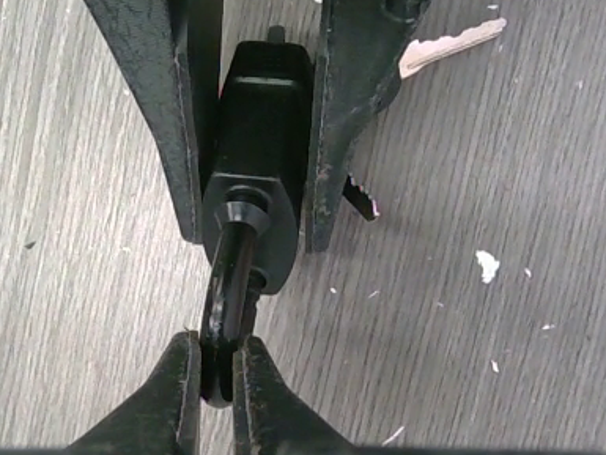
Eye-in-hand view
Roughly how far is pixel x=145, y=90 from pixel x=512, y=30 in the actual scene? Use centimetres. 13.3 centimetres.
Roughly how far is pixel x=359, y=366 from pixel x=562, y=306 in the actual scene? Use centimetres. 6.7 centimetres.
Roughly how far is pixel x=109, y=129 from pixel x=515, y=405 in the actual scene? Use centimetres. 16.7 centimetres.
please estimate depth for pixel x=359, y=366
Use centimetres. 21.0 centimetres.
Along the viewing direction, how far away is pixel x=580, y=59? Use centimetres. 20.9 centimetres.
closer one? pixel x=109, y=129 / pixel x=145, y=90 Pixel x=145, y=90.
